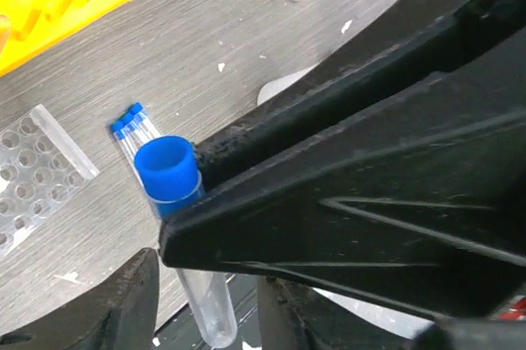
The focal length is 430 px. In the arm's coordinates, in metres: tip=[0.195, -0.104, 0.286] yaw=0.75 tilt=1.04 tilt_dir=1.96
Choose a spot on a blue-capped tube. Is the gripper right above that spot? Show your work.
Blue-capped tube: pixel (164, 162)
Spot straight below the gripper: (204, 256)
Error right in the picture ≈ -0.040 m
Error up in the picture ≈ 0.022 m
Picture right, in the arm's axes = (cos(yaw), sin(yaw)) = (cos(0.75), sin(0.75)) = (0.732, 0.682)
Picture up, in the arm's axes = (-sin(yaw), cos(yaw)) = (-0.682, 0.732)
Move = error right · picture right + error up · picture up = -0.040 · (0.732, 0.682) + 0.022 · (-0.682, 0.732) = (-0.044, -0.011) m
Target = tip + move = (0.195, -0.104) + (-0.044, -0.011) = (0.151, -0.115) m
Distance to move = √((-0.044)² + (-0.011)²) = 0.045 m
Lined up (within 0.02 m)? 0.045 ≥ 0.02, so no
